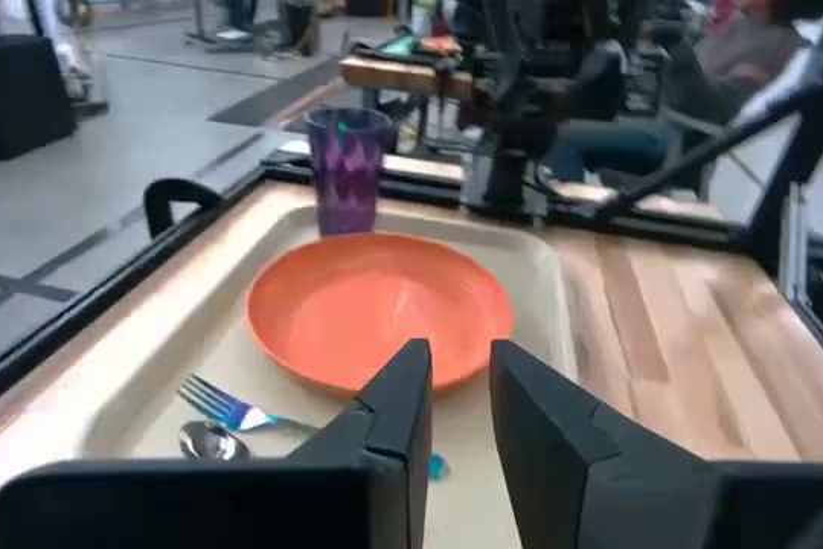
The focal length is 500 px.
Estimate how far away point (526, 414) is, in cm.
7.7
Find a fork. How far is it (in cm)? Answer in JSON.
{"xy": [243, 418], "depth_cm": 37.2}
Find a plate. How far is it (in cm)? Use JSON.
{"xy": [368, 290], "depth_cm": 52.1}
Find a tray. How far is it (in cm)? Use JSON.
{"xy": [212, 349], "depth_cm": 42.9}
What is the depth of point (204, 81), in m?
4.020
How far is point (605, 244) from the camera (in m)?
0.666
